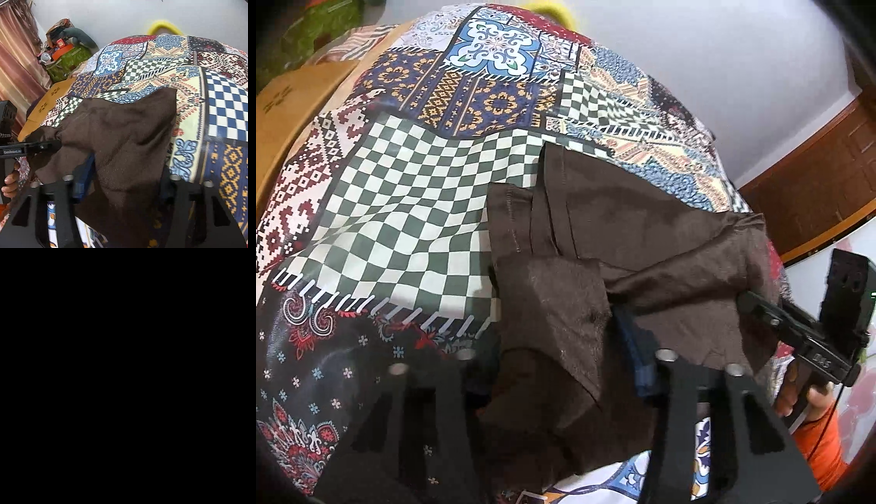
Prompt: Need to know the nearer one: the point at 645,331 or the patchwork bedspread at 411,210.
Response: the point at 645,331

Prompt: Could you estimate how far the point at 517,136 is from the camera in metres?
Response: approx. 0.209 metres

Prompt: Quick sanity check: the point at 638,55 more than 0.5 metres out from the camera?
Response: yes

